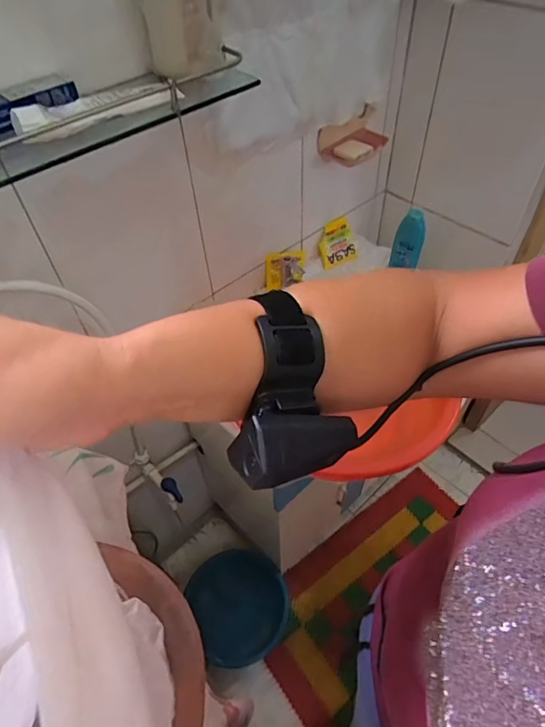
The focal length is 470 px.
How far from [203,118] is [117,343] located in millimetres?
614

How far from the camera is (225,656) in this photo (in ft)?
3.618

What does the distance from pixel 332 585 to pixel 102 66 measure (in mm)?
1294

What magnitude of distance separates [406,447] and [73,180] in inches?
24.66

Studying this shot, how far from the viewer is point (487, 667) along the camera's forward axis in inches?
9.75

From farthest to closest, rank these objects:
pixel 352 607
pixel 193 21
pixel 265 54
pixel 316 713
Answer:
1. pixel 352 607
2. pixel 316 713
3. pixel 265 54
4. pixel 193 21

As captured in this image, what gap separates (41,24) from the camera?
1.962 ft

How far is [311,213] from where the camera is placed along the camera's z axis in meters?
1.064

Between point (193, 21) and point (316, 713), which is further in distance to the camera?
point (316, 713)

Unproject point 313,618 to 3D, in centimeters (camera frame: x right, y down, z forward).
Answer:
(10.7, 66.9, 122.8)

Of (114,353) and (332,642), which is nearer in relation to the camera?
(114,353)

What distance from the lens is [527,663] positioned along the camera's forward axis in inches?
9.09

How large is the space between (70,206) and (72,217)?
0.80 inches

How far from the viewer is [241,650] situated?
3.701 ft

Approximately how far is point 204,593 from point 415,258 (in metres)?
0.975

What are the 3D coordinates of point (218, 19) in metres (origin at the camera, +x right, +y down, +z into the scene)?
(-0.075, -0.472, 0.642)

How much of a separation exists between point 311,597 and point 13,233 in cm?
114.7

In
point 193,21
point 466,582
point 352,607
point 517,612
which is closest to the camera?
point 517,612

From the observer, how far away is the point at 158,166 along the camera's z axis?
0.682 m

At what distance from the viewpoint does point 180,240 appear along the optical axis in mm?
810

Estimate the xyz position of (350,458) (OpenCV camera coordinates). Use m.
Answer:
(0.105, 0.128, 0.628)

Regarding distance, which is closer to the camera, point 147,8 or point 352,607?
point 147,8

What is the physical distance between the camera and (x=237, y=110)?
29.57 inches
